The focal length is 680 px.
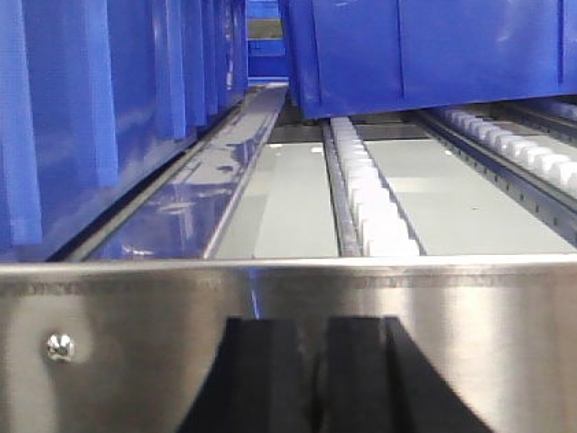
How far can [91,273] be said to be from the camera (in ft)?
0.680

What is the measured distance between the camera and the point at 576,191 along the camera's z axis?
16.23 inches

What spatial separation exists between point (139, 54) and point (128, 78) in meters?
0.032

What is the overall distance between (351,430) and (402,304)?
0.414ft

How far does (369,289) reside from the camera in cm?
21.0

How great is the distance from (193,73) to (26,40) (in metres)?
0.379

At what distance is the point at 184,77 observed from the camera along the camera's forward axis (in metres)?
0.552

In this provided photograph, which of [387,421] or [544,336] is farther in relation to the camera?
[544,336]

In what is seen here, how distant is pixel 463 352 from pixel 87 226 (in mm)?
206

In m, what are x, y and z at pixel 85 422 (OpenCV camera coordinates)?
(-0.060, 0.061, 0.211)

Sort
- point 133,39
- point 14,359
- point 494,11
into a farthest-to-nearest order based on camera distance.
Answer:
point 494,11
point 133,39
point 14,359

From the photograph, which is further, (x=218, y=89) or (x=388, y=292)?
(x=218, y=89)

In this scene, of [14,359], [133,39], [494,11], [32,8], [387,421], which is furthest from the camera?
[494,11]

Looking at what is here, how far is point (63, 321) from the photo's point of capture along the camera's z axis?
0.208 meters

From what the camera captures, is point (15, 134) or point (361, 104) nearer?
point (15, 134)

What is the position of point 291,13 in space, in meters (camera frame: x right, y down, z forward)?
(0.003, -0.234, 0.773)

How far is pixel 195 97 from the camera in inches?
26.38

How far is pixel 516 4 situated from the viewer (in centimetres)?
75.9

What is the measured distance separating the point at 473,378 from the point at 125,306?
10.7cm

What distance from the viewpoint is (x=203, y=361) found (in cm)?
21.1

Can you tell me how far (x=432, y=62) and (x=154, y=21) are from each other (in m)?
0.408

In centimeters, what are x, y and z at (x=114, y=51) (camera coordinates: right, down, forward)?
(-9.6, -9.1, 37.5)

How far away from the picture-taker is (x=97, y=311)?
20.8 cm
